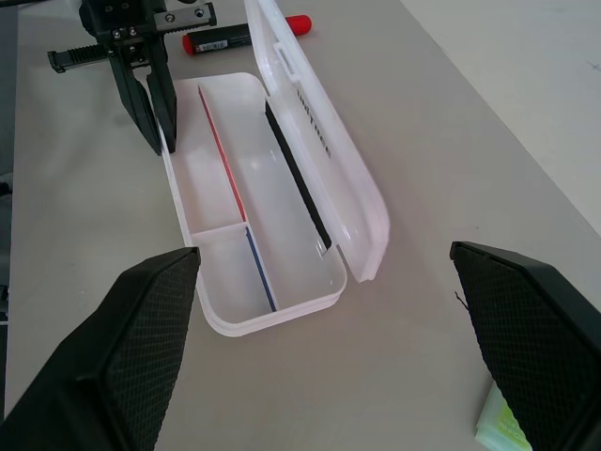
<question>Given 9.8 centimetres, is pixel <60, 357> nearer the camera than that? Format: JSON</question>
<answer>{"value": true}</answer>
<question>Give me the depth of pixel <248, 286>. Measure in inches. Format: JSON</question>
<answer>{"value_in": 8.7}</answer>
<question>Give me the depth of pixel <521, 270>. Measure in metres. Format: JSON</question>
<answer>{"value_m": 0.073}</answer>
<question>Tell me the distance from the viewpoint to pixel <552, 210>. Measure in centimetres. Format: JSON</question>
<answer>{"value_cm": 25.6}</answer>
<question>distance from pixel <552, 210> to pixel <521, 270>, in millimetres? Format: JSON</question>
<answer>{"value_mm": 228}</answer>
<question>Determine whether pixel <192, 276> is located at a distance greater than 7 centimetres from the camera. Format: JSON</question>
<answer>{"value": true}</answer>
